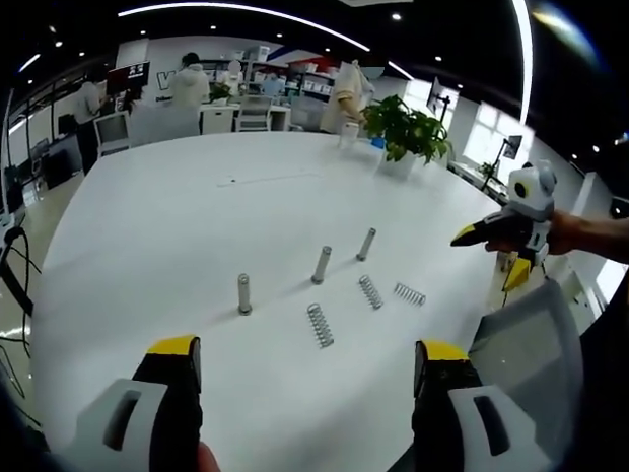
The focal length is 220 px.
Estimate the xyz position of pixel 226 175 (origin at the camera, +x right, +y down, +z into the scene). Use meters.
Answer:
(-0.229, -0.161, 0.514)

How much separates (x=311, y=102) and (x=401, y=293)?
9.403 feet

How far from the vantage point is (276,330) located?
0.722 ft

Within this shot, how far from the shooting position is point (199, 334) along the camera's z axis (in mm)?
191

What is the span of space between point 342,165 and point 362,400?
0.739 metres

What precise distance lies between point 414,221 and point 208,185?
52.4 cm

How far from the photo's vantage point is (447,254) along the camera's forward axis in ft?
1.408

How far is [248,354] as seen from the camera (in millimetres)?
189

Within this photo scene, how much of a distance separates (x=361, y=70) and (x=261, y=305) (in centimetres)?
184.4

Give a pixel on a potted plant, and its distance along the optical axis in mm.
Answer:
[405, 129], 683 mm

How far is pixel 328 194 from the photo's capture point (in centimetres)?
53.0

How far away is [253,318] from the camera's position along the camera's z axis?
0.740 ft

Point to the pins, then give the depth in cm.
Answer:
(323, 264), 26.9 cm

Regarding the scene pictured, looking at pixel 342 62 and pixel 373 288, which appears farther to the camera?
pixel 342 62

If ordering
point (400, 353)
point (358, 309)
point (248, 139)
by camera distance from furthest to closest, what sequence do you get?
point (248, 139)
point (358, 309)
point (400, 353)

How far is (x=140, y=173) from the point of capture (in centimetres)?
46.0

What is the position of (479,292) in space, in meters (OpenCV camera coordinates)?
(0.347, 0.115, 0.341)

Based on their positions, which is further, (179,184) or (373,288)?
(179,184)

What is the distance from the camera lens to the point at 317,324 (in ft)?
0.778
